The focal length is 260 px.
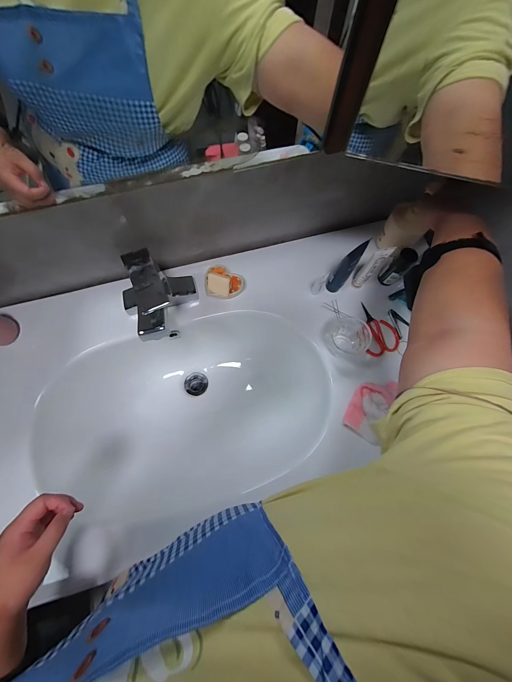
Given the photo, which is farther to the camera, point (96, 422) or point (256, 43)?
point (96, 422)

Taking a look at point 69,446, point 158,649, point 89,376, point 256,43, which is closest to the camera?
point 158,649

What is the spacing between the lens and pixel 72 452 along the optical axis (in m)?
0.499

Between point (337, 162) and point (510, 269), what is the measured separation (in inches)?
19.90

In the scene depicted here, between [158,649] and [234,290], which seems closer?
[158,649]

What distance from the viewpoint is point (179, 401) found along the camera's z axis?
653 mm

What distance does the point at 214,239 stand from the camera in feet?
1.775

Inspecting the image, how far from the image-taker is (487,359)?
230 mm

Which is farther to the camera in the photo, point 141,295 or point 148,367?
point 148,367

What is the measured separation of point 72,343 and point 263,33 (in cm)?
60.4

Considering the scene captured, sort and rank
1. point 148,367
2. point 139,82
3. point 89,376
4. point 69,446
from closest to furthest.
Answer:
point 139,82
point 69,446
point 89,376
point 148,367

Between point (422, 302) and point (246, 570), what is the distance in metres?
0.311

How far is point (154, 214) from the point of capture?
1.488 feet

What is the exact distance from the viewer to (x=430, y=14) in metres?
0.373

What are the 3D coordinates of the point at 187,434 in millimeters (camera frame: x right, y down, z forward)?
(-162, 222, 617)

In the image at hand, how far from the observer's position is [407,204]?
0.500 metres

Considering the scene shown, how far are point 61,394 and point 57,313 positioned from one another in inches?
6.26

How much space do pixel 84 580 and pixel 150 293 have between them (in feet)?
1.459

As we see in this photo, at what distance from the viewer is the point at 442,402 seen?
0.215m

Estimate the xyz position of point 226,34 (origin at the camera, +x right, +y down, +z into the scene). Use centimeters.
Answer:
(-4.3, -44.7, 38.1)

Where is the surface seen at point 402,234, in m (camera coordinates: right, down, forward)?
(0.294, -0.213, 0.525)

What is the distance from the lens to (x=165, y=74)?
0.421 m

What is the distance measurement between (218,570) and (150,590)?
0.217 feet
